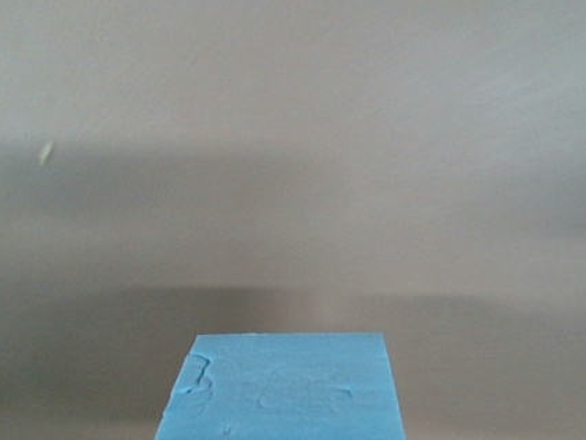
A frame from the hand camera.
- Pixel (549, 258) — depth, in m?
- Somewhere near 0.250 metres.
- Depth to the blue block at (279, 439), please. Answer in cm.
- 12.1 centimetres or so.
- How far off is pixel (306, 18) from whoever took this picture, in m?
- Around 0.240 metres.
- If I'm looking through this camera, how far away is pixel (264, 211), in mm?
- About 254 millimetres from the camera.
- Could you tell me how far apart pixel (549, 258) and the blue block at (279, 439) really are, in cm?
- Roughly 18.4 centimetres.
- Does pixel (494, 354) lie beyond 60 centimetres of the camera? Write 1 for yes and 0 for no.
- 0
